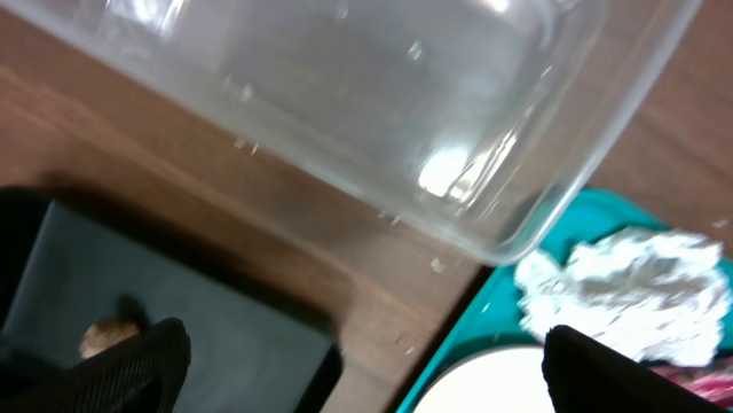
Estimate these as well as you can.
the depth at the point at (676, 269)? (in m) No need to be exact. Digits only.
0.27

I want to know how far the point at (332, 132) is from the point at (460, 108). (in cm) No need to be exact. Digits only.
9

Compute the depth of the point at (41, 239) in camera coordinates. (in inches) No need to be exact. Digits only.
12

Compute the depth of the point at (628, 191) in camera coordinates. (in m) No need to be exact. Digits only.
0.28

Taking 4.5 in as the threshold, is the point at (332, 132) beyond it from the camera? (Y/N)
Y

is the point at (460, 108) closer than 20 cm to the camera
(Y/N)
N

